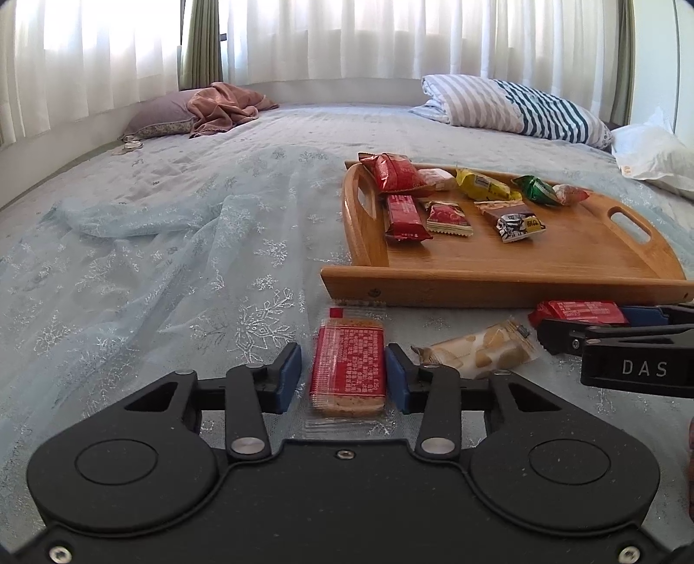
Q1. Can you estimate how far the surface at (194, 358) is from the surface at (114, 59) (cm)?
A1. 118.7 cm.

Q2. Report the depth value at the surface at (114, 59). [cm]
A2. 70.1 cm.

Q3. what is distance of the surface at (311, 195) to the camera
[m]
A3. 0.333 m.

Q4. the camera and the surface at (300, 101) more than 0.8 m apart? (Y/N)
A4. Y.

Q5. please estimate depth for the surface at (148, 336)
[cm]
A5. 15.5 cm.

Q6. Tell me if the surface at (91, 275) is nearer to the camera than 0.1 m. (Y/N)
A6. N.

